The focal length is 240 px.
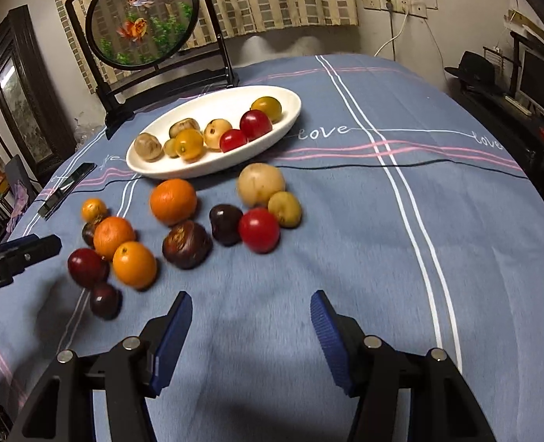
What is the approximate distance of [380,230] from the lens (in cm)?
17.5

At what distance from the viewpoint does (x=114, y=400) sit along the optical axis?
0.040 m

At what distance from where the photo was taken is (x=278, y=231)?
0.176 meters

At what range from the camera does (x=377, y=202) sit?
0.631ft

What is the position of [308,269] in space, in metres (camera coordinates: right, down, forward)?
(0.026, 0.034, 0.163)

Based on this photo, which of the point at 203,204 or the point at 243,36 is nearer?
the point at 203,204

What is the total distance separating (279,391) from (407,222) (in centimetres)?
15.5

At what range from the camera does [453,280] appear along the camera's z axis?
0.132 m

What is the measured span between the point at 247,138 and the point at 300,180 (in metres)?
0.092

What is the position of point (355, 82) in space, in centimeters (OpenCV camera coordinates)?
(16.0, -25.9, 37.6)

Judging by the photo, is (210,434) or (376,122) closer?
(210,434)

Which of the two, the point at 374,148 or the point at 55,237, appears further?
the point at 374,148

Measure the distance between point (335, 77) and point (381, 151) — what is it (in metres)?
0.272

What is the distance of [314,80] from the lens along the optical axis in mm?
409

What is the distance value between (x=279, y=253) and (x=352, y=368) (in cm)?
11.7

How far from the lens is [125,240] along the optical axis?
0.638 ft

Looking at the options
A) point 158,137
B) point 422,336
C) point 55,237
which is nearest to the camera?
point 422,336

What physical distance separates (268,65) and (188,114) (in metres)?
0.319

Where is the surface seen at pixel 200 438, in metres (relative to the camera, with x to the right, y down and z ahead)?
(-0.039, 0.126, 0.092)

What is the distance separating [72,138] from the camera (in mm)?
1140

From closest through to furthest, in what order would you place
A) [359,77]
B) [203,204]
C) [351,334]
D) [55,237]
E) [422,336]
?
1. [351,334]
2. [422,336]
3. [55,237]
4. [203,204]
5. [359,77]

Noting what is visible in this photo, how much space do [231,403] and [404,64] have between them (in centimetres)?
133.6

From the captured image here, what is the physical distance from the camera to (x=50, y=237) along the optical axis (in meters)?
0.135
